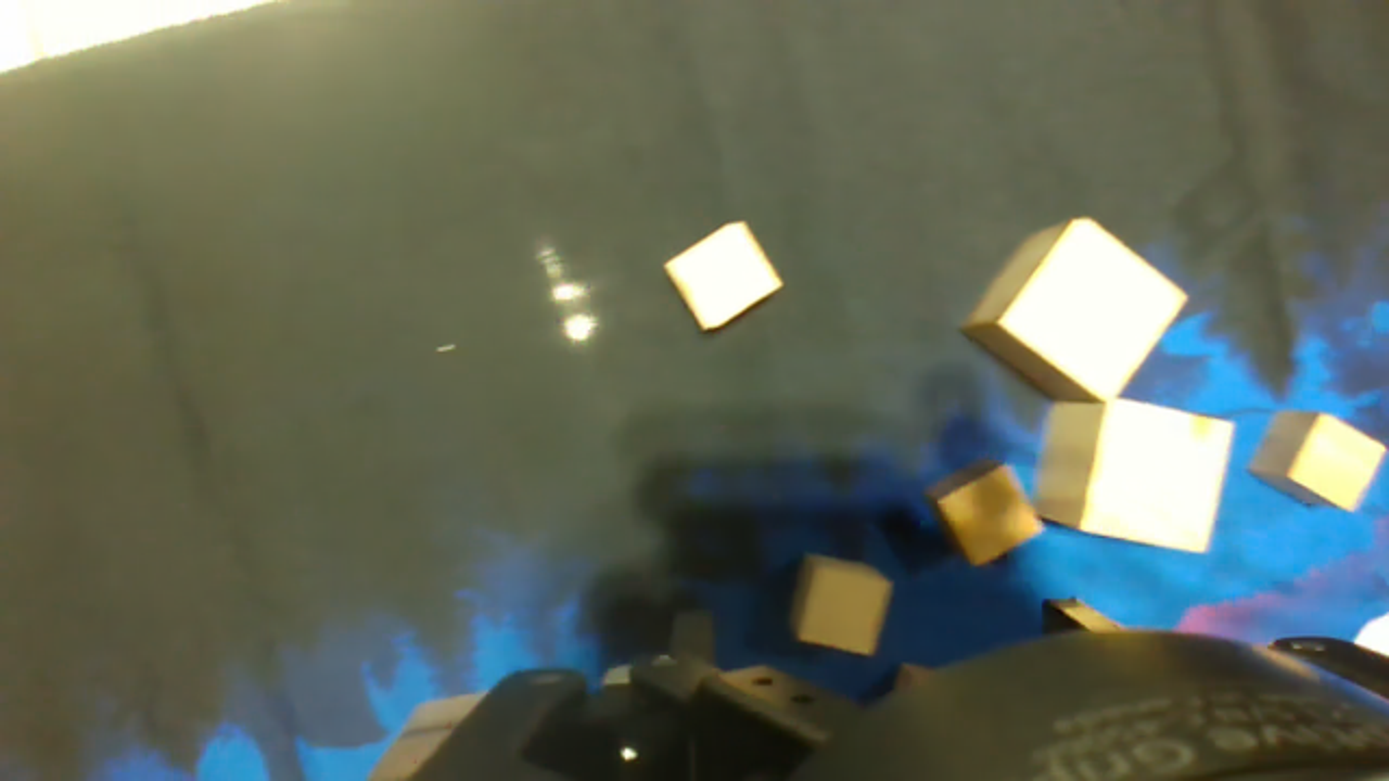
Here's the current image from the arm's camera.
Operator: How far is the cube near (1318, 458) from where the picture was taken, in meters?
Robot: Approximately 0.391 m.
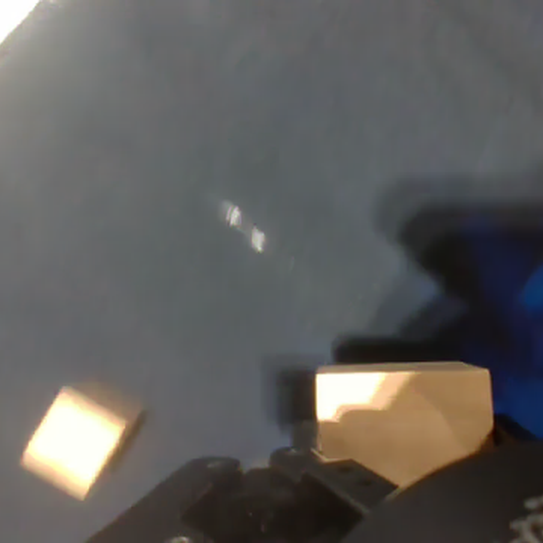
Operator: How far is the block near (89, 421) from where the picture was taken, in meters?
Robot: Approximately 0.358 m.
